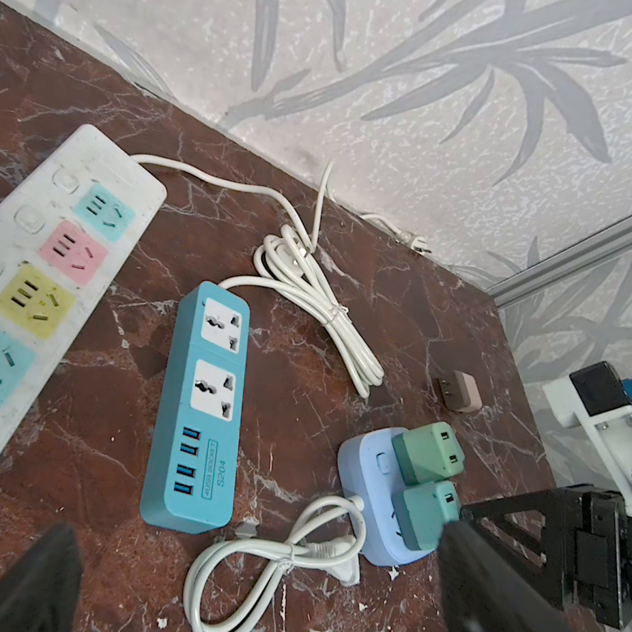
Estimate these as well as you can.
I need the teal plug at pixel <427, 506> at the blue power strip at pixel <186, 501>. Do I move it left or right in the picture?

Left.

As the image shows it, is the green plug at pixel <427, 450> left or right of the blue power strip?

Right.

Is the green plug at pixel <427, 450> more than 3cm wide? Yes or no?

Yes.

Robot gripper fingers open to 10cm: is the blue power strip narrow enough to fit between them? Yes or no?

Yes.

